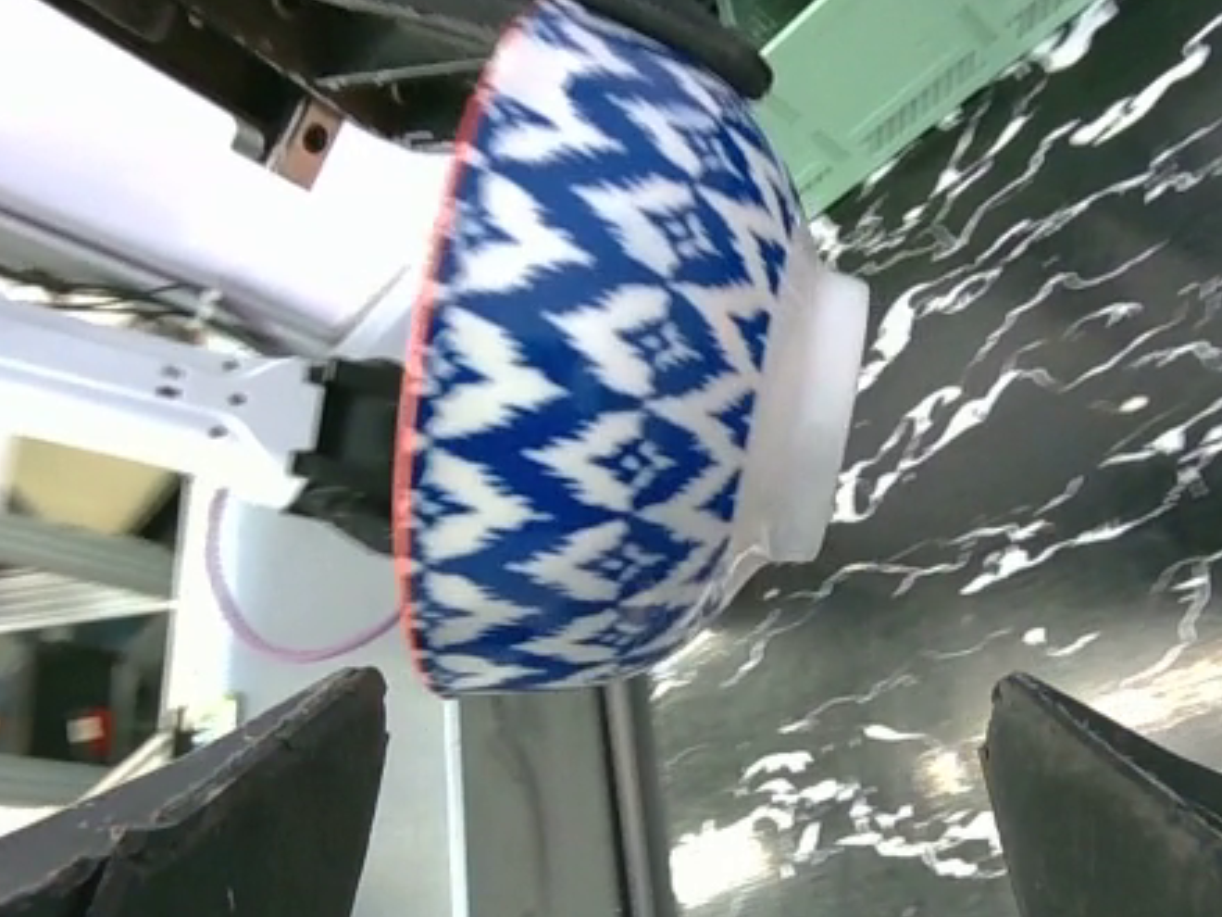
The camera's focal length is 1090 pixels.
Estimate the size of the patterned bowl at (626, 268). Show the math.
Actual size ≈ 9.2 cm
Edge pixels: (567, 683), (691, 65)
Size in the image = √((691 - 567)² + (683 - 65)²) = 630 px
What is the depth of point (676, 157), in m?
0.14
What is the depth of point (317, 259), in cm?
85.7
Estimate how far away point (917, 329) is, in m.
0.47
